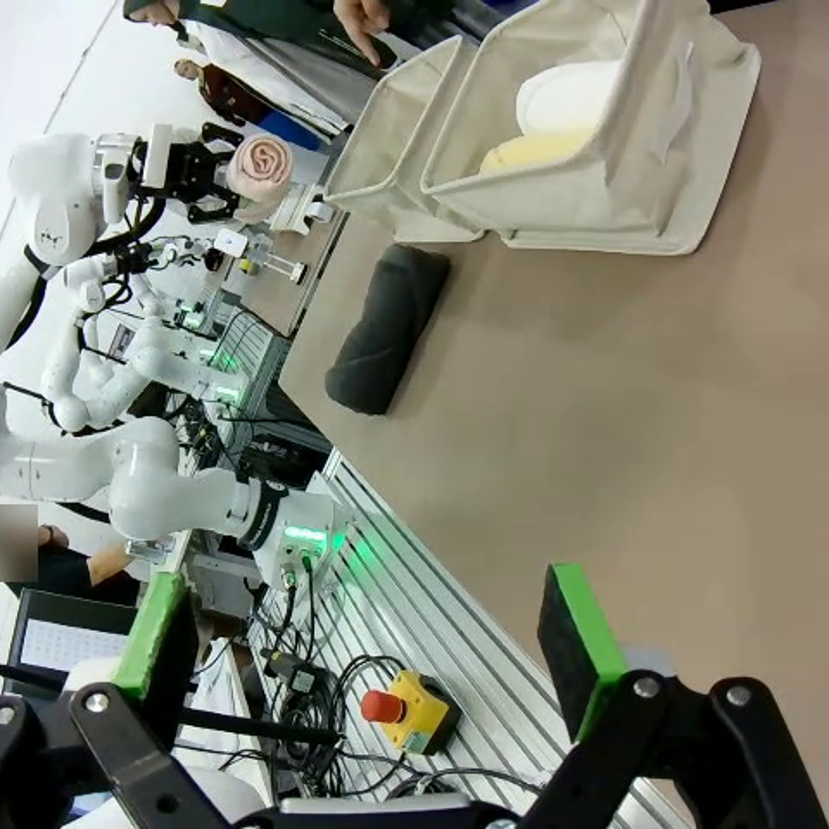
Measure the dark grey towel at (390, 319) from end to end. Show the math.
Actual span ~ 20.7 cm
Edge pixels: (349, 408), (422, 251)
Span in the image = sqrt((422 - 349)**2 + (408 - 251)**2) = 173 px
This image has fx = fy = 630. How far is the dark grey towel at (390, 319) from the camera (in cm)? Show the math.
Distance = focal length * actual span / span in the image = 630 * 20.7 / 173 = 75.4 cm
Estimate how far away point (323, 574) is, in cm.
107.9
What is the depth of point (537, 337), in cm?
55.7
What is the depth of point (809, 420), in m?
0.302
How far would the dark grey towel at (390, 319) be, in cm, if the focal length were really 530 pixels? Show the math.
Distance = focal length * actual span / span in the image = 530 * 20.7 / 173 = 63.4 cm
